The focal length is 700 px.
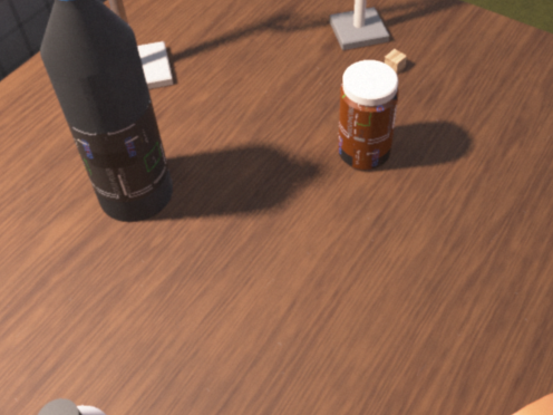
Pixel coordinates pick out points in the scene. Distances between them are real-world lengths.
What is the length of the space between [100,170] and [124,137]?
5.8cm

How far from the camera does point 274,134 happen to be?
0.90m

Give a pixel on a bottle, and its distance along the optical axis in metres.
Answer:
(105, 99), 0.664 metres

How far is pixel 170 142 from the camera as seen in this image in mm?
895

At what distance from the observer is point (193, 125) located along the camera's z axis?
0.91 meters

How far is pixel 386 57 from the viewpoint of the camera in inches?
37.14

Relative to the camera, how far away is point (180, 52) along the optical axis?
99.3 centimetres

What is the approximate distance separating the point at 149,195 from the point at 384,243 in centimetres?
27.1

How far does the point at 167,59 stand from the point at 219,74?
74 mm

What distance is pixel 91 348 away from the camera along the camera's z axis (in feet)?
2.42

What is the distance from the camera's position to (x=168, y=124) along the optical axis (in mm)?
913

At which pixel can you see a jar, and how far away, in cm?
[367,114], 76.9 cm

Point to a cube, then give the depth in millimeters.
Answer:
(396,60), 938 millimeters

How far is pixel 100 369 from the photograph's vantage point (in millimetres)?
722

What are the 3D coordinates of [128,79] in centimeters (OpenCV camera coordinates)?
(-14.0, -12.2, 66.6)

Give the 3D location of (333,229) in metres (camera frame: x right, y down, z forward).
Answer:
(0.067, 0.025, 0.808)
